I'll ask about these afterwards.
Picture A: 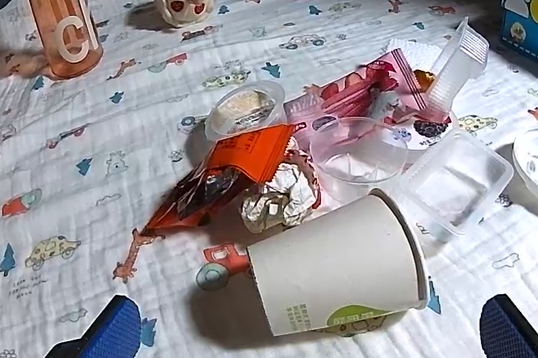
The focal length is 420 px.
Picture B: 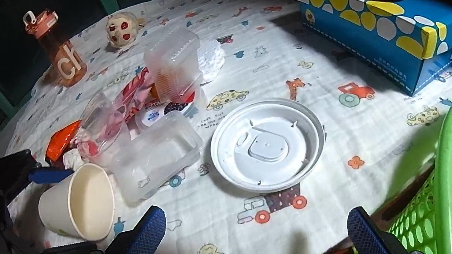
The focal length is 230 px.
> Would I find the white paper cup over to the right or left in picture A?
Right
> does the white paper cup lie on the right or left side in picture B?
Left
